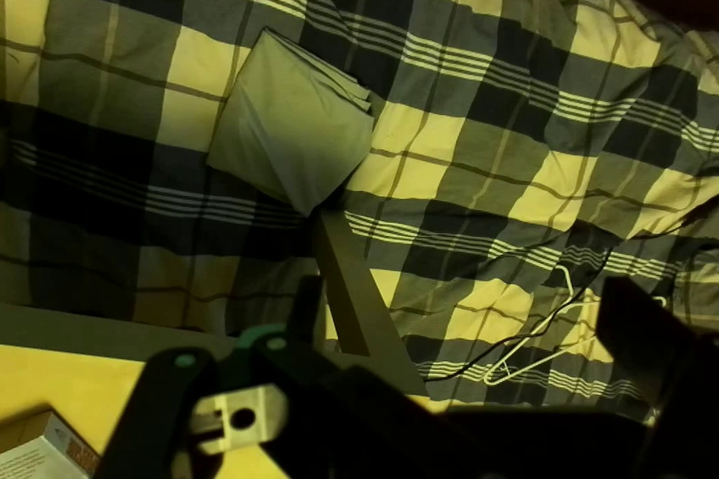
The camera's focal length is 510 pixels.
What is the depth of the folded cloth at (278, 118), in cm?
71.3
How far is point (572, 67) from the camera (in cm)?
79.1
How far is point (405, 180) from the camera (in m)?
0.814
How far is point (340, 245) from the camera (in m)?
0.718
